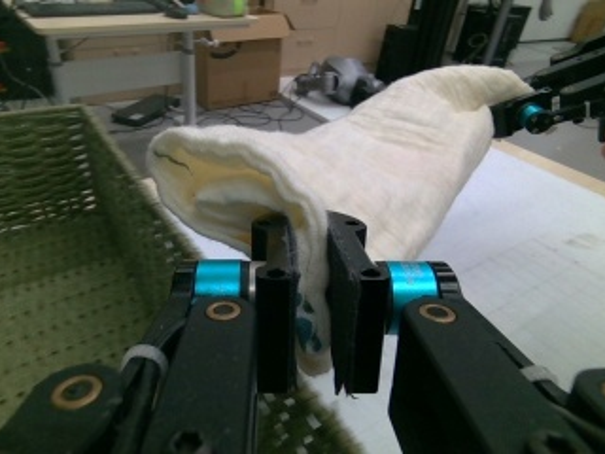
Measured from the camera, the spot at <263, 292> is 7.8 cm away.
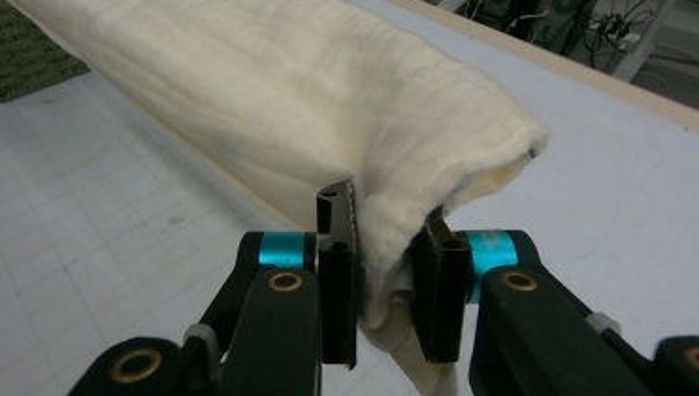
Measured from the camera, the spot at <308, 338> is 5.5 cm away.
